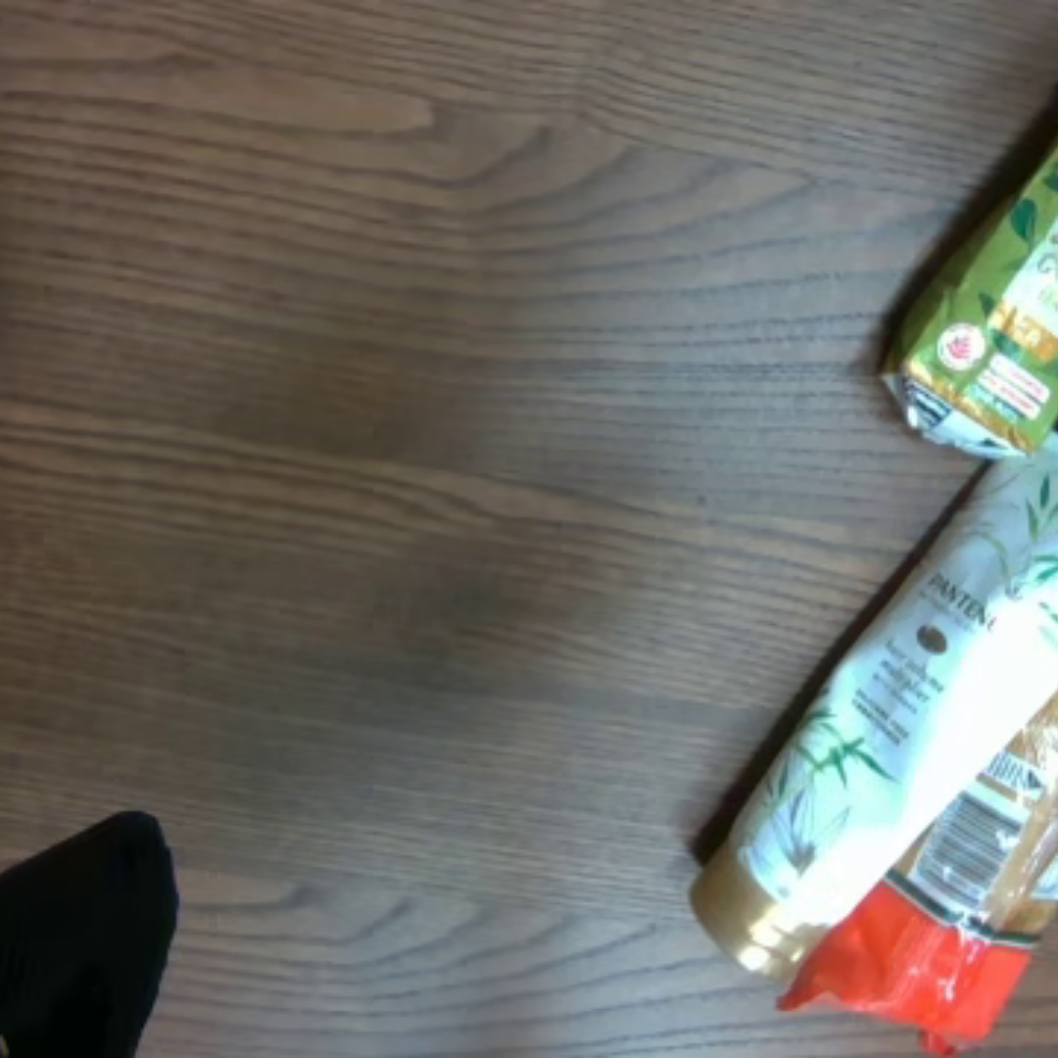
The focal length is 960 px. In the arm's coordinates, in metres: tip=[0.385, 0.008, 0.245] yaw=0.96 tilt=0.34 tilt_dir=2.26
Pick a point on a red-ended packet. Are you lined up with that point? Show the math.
Red-ended packet: at (921, 965)
Spot straight below the gripper: (588, 535)
Gap right in the image: about 0.116 m
Gap up in the image: about -0.147 m
Image right, in the arm's axes = (cos(yaw), sin(yaw)) = (cos(0.96), sin(0.96)) = (0.574, 0.819)
Image up, in the arm's axes = (-sin(yaw), cos(yaw)) = (-0.819, 0.574)
Move = gap right * image right + gap up * image up = 0.116 * (0.574, 0.819) + (-0.147) * (-0.819, 0.574) = (0.187, 0.011) m
Target = tip + move = (0.385, 0.008) + (0.187, 0.011) = (0.572, 0.019) m
Distance to move = sqrt(0.187^2 + 0.011^2) = 0.187 m
Lined up (within 0.02 m)? 0.187 >= 0.02, so no
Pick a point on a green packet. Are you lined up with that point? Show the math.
Green packet: at (1012, 318)
Spot straight below the gripper: (588, 535)
Gap right in the image: about 0.133 m
Gap up in the image: about 0.076 m
Image right, in the arm's axes = (cos(yaw), sin(yaw)) = (cos(0.96), sin(0.96)) = (0.574, 0.819)
Image up, in the arm's axes = (-sin(yaw), cos(yaw)) = (-0.819, 0.574)
Move = gap right * image right + gap up * image up = 0.133 * (0.574, 0.819) + 0.076 * (-0.819, 0.574) = (0.014, 0.153) m
Target = tip + move = (0.385, 0.008) + (0.014, 0.153) = (0.399, 0.161) m
Distance to move = sqrt(0.014^2 + 0.153^2) = 0.154 m
Lined up (within 0.02 m)? 0.154 >= 0.02, so no
